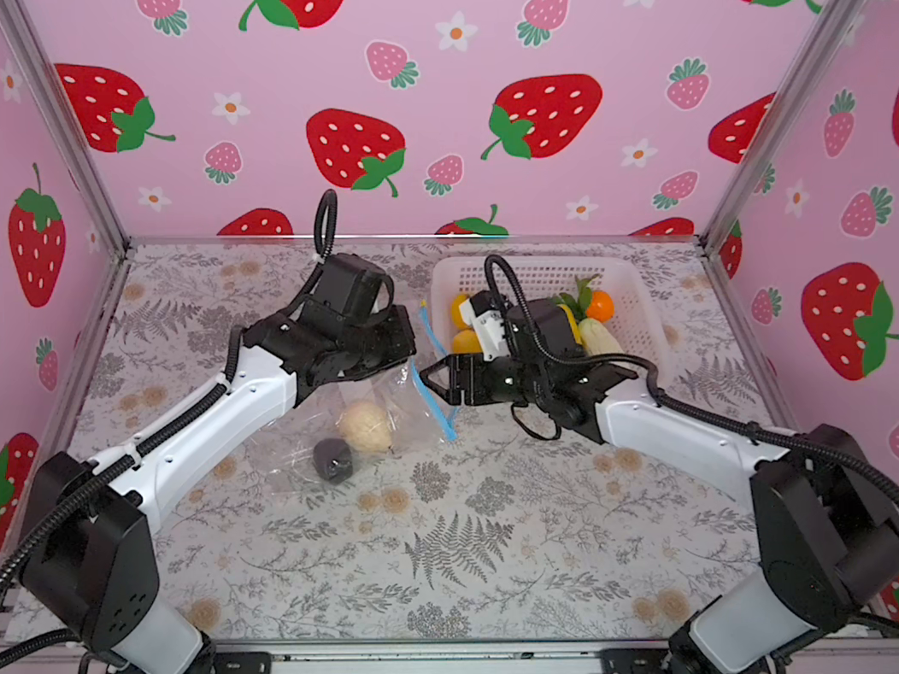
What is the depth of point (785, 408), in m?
1.058
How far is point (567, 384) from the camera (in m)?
0.674
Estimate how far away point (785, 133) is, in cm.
105.3
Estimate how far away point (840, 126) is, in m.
0.933
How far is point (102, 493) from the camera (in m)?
0.465
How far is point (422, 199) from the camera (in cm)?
120.2
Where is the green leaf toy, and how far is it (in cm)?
(586, 295), 106.7 cm
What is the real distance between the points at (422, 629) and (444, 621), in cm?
3.1
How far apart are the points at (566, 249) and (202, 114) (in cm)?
72.7
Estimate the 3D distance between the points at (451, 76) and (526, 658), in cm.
85.4
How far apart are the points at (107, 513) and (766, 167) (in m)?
1.173
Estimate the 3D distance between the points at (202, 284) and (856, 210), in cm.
106.3
